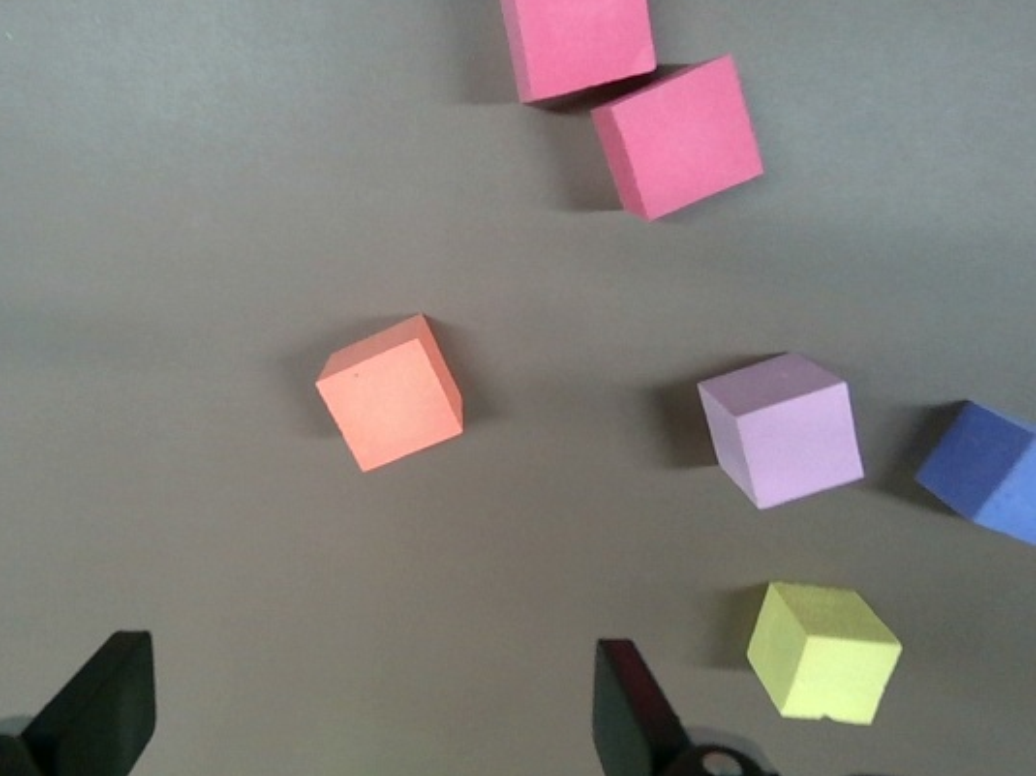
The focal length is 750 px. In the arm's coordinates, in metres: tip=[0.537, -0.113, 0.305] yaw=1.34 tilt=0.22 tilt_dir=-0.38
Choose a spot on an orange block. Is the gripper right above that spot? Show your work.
Orange block: pixel (388, 389)
Where the gripper would land: (417, 369)
Error right in the image: about -0.016 m
Error up in the image: about -0.012 m
Image right, in the arm's axes = (cos(yaw), sin(yaw)) = (cos(1.34), sin(1.34)) = (0.229, 0.973)
Image up, in the arm's axes = (-sin(yaw), cos(yaw)) = (-0.973, 0.229)
Move = error right * image right + error up * image up = -0.016 * (0.229, 0.973) + (-0.012) * (-0.973, 0.229) = (0.008, -0.018) m
New position = tip + move = (0.537, -0.113) + (0.008, -0.018) = (0.545, -0.131) m
Distance to move = sqrt(0.008^2 + (-0.018)^2) = 0.01970 m
Lined up (within 0.02 m)? 0.01970 < 0.02, so yes
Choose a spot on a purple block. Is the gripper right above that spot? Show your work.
Purple block: pixel (779, 413)
Where the gripper would land: (417, 369)
Error right in the image: about 0.196 m
Error up in the image: about -0.028 m
Image right, in the arm's axes = (cos(yaw), sin(yaw)) = (cos(1.34), sin(1.34)) = (0.229, 0.973)
Image up, in the arm's axes = (-sin(yaw), cos(yaw)) = (-0.973, 0.229)
Move = error right * image right + error up * image up = 0.196 * (0.229, 0.973) + (-0.028) * (-0.973, 0.229) = (0.072, 0.184) m
New position = tip + move = (0.537, -0.113) + (0.072, 0.184) = (0.609, 0.071) m
Distance to move = sqrt(0.072^2 + 0.184^2) = 0.198 m
Lined up (within 0.02 m)? 0.198 >= 0.02, so no
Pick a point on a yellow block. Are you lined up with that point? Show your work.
Yellow block: pixel (823, 655)
Where the gripper would land: (417, 369)
Error right in the image: about 0.247 m
Error up in the image: about -0.190 m
Image right, in the arm's axes = (cos(yaw), sin(yaw)) = (cos(1.34), sin(1.34)) = (0.229, 0.973)
Image up, in the arm's axes = (-sin(yaw), cos(yaw)) = (-0.973, 0.229)
Move = error right * image right + error up * image up = 0.247 * (0.229, 0.973) + (-0.190) * (-0.973, 0.229) = (0.241, 0.197) m
New position = tip + move = (0.537, -0.113) + (0.241, 0.197) = (0.778, 0.084) m
Distance to move = sqrt(0.241^2 + 0.197^2) = 0.311 m
Lined up (within 0.02 m)? 0.311 >= 0.02, so no
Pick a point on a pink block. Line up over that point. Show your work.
Pink block: pixel (676, 138)
Where the gripper would land: (417, 369)
Error right in the image: about 0.129 m
Error up in the image: about 0.115 m
Image right, in the arm's axes = (cos(yaw), sin(yaw)) = (cos(1.34), sin(1.34)) = (0.229, 0.973)
Image up, in the arm's axes = (-sin(yaw), cos(yaw)) = (-0.973, 0.229)
Move = error right * image right + error up * image up = 0.129 * (0.229, 0.973) + 0.115 * (-0.973, 0.229) = (-0.082, 0.152) m
New position = tip + move = (0.537, -0.113) + (-0.082, 0.152) = (0.455, 0.039) m
Distance to move = sqrt((-0.082)^2 + 0.152^2) = 0.173 m
Lined up already (within 0.02 m)? 0.173 >= 0.02, so no
